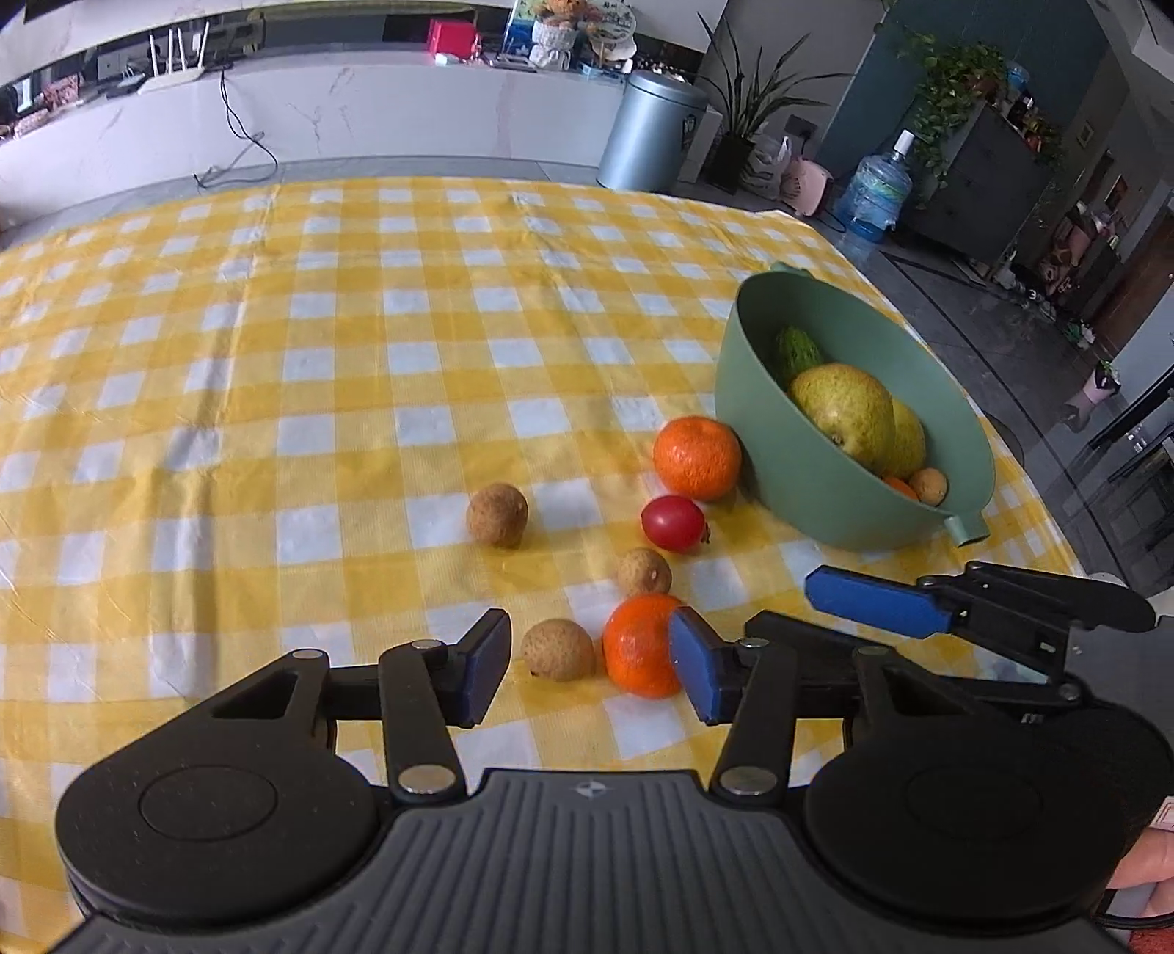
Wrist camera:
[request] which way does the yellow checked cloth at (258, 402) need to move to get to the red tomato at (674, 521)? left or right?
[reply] right
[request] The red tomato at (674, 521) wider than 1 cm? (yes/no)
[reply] yes
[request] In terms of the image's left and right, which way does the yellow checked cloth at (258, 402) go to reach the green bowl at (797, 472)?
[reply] right
